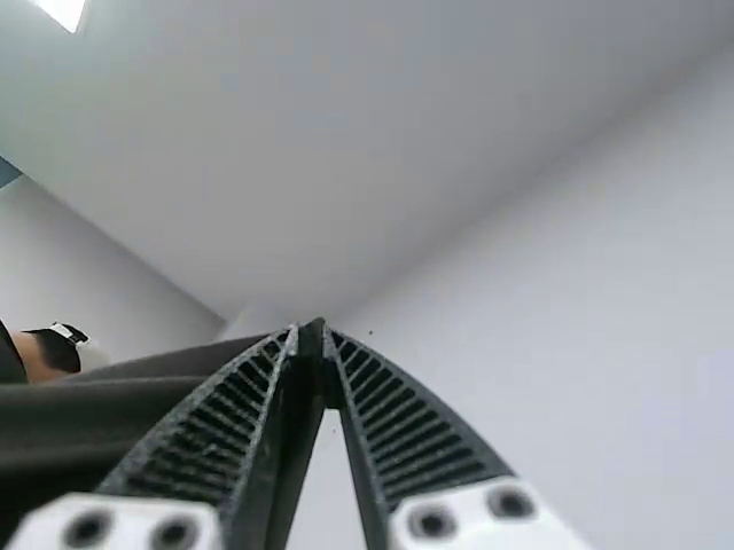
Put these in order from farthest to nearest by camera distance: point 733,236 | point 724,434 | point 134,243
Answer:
point 134,243
point 733,236
point 724,434

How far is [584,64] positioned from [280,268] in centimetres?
74.3

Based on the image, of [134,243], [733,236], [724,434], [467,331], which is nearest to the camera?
[724,434]

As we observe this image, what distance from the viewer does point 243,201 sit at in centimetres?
111.0

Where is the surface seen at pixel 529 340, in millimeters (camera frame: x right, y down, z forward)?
(207, 90, 638)

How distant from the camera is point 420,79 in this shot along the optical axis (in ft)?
2.764

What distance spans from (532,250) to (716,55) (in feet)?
1.172

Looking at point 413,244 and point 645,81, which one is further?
point 413,244

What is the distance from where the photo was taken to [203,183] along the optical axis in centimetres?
111.3

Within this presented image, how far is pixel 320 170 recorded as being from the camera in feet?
3.296

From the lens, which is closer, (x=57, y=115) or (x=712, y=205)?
(x=712, y=205)

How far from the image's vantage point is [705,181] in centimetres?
60.0

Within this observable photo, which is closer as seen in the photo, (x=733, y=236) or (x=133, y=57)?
(x=733, y=236)

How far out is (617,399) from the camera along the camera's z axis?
1.590 feet

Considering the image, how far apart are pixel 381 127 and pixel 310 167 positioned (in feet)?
0.562

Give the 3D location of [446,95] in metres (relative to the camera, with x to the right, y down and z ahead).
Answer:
(0.140, -0.280, 0.848)

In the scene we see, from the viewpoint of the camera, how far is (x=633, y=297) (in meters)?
0.558

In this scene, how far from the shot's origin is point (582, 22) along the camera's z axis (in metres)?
0.744

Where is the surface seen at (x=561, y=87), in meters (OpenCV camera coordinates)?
(0.308, -0.276, 0.802)

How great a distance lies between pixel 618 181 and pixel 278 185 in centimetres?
62.1

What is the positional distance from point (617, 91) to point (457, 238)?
0.364m

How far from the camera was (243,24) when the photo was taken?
0.857 meters

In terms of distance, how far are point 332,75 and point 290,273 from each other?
0.491 metres
